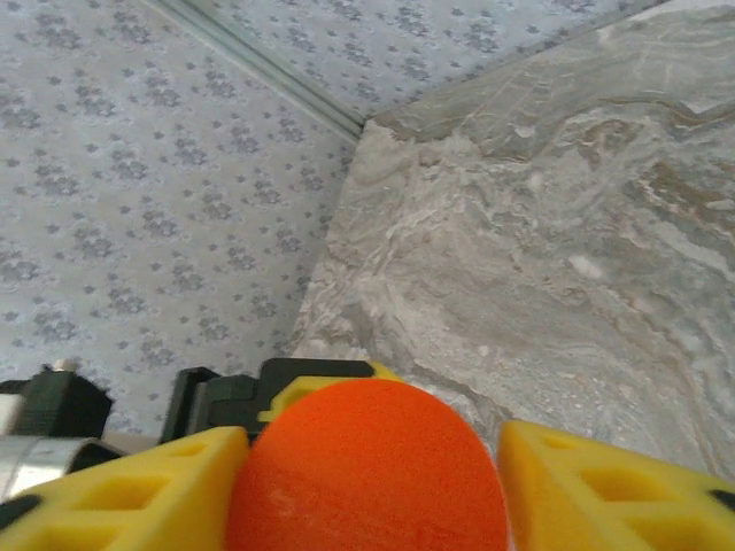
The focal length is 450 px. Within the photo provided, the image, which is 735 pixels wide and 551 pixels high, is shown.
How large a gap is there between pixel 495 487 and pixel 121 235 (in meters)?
0.650

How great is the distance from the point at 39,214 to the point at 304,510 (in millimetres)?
635

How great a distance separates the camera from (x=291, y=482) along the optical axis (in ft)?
0.260

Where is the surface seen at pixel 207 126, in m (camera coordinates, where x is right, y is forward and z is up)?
(-0.243, 0.672, 0.225)

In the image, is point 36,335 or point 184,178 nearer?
point 36,335

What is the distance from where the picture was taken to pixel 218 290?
691mm

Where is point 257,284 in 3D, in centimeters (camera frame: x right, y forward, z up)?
(-18.1, 72.9, -1.3)

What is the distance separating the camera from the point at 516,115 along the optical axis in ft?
1.607

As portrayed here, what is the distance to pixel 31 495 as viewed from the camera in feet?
0.212

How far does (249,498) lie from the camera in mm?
79

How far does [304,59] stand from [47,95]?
349 mm

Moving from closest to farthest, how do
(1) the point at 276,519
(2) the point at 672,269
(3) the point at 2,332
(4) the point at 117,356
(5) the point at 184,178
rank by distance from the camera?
1. (1) the point at 276,519
2. (2) the point at 672,269
3. (3) the point at 2,332
4. (4) the point at 117,356
5. (5) the point at 184,178

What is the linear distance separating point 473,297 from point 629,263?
14.5 centimetres

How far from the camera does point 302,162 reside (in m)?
0.769

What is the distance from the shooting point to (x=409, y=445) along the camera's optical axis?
8.1 centimetres

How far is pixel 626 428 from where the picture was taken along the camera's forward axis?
0.983 ft

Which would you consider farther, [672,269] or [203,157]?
[203,157]
